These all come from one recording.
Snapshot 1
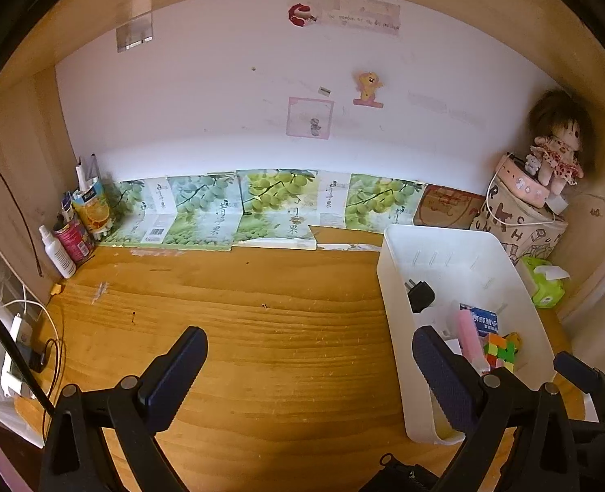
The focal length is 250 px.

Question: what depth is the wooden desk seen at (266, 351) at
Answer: 31.1 centimeters.

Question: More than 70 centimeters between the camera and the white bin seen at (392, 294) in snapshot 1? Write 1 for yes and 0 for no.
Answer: 0

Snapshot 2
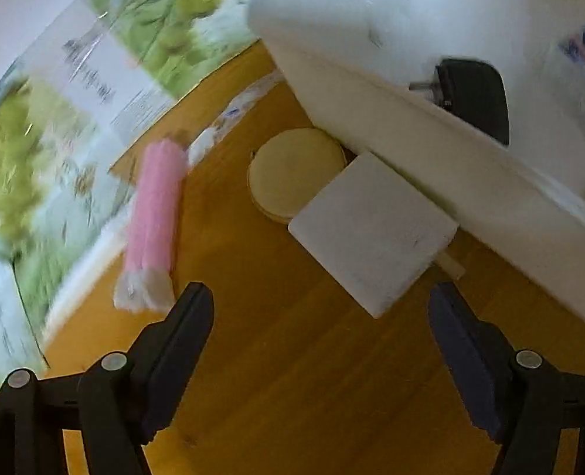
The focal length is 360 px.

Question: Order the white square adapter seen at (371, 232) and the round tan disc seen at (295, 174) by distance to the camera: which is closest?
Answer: The white square adapter.

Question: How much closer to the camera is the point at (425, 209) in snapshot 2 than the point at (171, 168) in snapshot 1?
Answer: 29.0 centimeters.

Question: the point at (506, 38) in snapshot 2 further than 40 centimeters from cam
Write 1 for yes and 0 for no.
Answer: 0

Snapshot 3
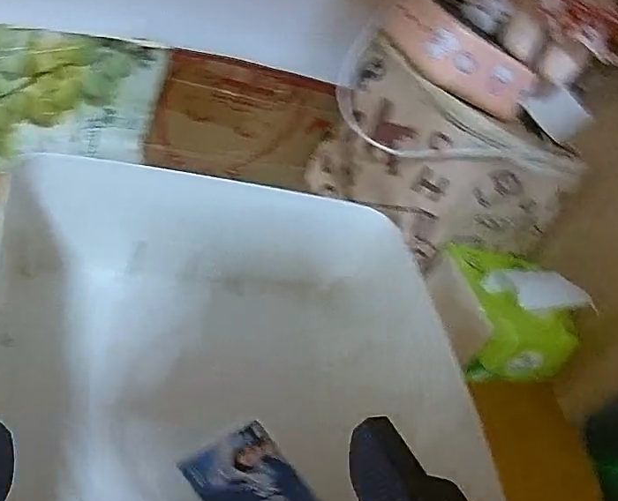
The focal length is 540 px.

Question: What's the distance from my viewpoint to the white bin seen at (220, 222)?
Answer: 34.0 centimeters.

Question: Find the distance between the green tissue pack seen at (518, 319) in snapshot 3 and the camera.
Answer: 40.5 centimeters.

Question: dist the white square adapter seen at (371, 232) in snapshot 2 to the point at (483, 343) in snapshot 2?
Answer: 8.1 centimeters.

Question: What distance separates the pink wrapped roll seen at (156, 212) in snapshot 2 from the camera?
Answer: 19.7 centimeters.

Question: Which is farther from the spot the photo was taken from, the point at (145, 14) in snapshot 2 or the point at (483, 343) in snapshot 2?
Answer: The point at (145, 14) in snapshot 2.

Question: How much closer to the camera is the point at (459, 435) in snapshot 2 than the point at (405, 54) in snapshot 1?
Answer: 14.5 centimeters.

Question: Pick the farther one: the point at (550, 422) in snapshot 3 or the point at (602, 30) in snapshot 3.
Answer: The point at (550, 422) in snapshot 3.

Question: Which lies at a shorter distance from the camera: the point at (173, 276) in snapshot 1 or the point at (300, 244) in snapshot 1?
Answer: The point at (173, 276) in snapshot 1.

